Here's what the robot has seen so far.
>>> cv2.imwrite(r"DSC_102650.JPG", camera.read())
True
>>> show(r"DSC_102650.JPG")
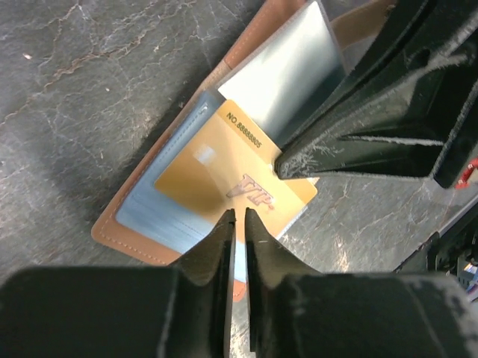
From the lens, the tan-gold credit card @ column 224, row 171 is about 5.8in away.
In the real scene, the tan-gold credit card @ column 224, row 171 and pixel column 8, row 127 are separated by 3.6in, point to point.
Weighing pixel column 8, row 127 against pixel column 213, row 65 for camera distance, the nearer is pixel column 8, row 127.
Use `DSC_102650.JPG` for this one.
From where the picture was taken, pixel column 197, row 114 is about 5.4in away.
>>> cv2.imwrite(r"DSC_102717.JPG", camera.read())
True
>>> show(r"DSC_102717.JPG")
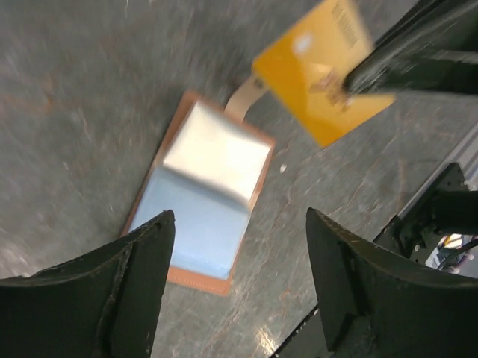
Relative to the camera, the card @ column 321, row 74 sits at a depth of 6.3in.
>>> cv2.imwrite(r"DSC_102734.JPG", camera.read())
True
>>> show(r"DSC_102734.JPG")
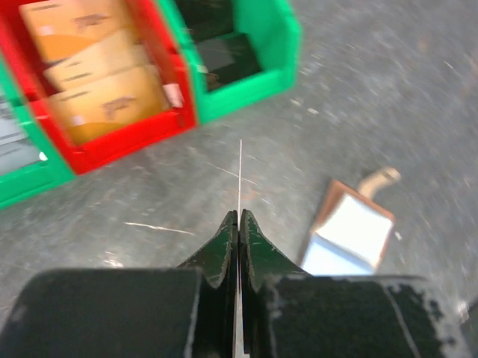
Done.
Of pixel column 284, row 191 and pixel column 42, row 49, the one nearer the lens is pixel column 42, row 49.
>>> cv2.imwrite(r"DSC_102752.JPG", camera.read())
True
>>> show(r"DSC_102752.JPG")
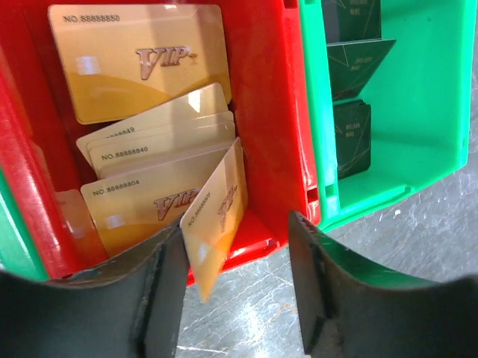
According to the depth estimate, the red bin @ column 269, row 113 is 5.9in from the camera.
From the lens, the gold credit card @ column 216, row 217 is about 6.0in away.
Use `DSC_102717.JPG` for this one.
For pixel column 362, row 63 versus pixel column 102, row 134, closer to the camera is pixel column 362, row 63.
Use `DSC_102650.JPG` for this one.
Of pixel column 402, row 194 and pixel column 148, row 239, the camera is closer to pixel column 148, row 239.
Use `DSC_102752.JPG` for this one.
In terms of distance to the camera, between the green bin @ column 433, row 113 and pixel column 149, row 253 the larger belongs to the green bin @ column 433, row 113.
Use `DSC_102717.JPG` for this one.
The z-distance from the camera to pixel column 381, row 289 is 2.8in.
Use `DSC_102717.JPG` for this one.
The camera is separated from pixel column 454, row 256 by 18.0in.
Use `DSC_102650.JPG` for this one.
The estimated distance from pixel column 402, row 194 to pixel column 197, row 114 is 8.9in.
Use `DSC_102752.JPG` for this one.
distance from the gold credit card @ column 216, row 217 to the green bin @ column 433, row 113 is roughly 6.3in
